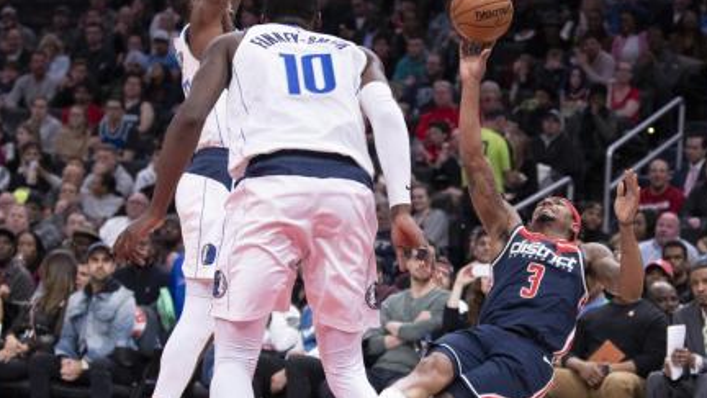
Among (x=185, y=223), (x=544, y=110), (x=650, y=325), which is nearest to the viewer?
(x=185, y=223)

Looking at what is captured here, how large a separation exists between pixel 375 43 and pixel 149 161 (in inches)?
108

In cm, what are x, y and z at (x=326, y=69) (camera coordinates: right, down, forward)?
(-9, -44, 590)

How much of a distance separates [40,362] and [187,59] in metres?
6.18

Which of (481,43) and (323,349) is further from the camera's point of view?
(481,43)

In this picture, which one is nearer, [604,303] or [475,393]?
[475,393]

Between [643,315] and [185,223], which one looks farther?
[643,315]

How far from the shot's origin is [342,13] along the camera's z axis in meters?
19.4

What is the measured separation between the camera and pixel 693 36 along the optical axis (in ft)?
54.8

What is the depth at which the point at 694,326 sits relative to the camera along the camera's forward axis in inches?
440

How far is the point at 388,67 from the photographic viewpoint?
1832 centimetres

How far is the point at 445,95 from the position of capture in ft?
54.8

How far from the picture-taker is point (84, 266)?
13.1 meters

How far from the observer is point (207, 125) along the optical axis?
7045 mm

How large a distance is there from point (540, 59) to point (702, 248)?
190 inches

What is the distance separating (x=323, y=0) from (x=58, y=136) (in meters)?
3.36

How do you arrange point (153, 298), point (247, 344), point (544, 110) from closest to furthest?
point (247, 344)
point (153, 298)
point (544, 110)

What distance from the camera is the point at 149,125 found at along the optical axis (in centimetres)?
1847

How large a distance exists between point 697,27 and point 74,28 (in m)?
8.49

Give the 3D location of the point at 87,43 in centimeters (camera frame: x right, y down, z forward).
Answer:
(-317, -185, 2065)

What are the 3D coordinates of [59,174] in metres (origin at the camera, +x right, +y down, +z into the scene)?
(-3.10, -0.26, 18.29)

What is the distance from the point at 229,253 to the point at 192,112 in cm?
49

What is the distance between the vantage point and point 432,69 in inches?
684
